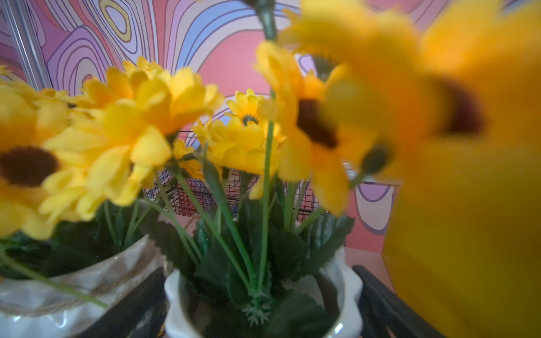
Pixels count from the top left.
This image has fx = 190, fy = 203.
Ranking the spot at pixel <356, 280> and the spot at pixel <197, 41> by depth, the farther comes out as the spot at pixel <197, 41>.
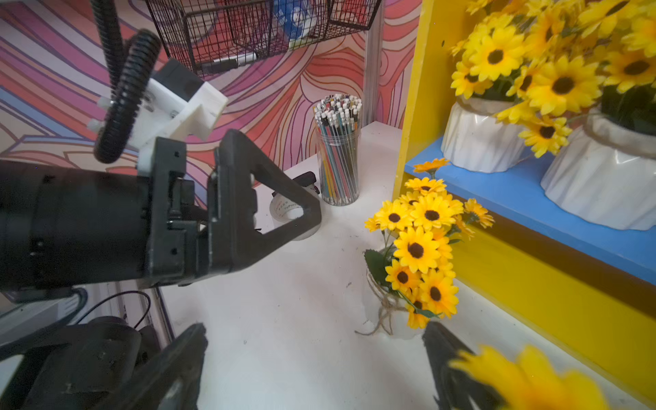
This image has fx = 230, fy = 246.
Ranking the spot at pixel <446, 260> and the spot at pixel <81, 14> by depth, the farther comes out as the spot at pixel <81, 14>.
